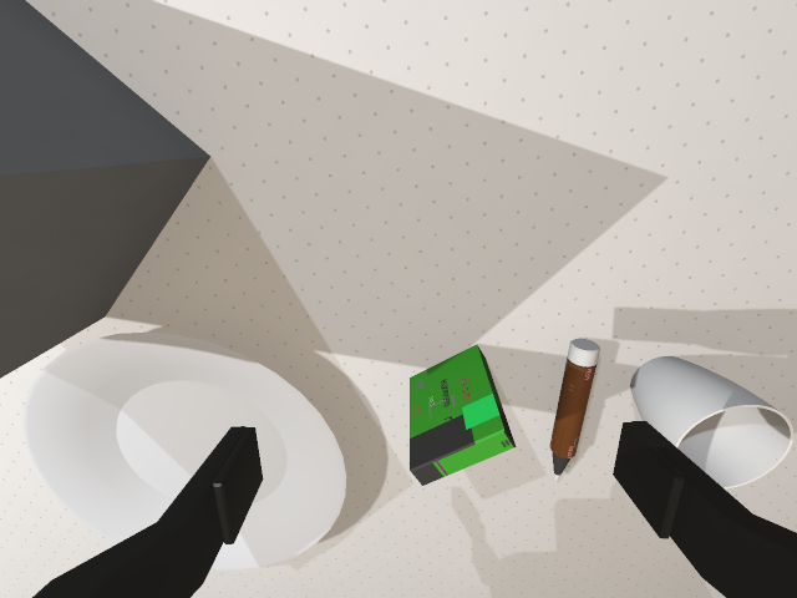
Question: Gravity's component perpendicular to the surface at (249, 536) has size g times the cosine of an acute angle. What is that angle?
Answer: roughly 24°

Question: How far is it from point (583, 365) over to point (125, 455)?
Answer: roughly 31.1 cm

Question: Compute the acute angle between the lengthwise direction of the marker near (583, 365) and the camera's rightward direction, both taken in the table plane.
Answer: roughly 89°

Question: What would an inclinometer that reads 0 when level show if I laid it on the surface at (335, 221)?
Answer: roughly 0°

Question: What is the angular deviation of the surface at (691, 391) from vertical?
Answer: roughly 6°

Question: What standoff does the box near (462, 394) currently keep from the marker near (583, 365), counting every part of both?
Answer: roughly 4.6 cm

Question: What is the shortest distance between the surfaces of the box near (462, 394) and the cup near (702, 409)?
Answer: roughly 8.3 cm

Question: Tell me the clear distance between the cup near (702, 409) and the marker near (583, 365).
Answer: roughly 2.5 cm

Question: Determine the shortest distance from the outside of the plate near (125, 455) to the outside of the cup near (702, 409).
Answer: roughly 17.6 cm

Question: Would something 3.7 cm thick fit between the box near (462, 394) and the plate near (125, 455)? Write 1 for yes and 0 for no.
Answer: 1

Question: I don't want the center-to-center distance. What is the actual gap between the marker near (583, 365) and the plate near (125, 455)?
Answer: roughly 13.4 cm

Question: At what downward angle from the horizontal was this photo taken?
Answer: roughly 67°

